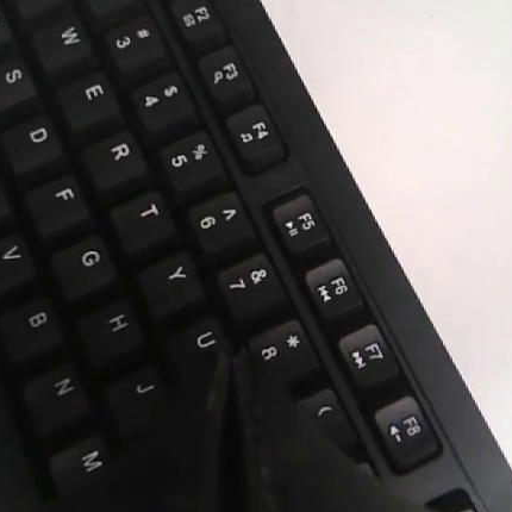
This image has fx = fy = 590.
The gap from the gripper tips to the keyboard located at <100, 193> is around 7.5 cm.
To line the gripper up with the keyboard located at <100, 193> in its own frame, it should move 3.4 cm to the left and 3.5 cm up.
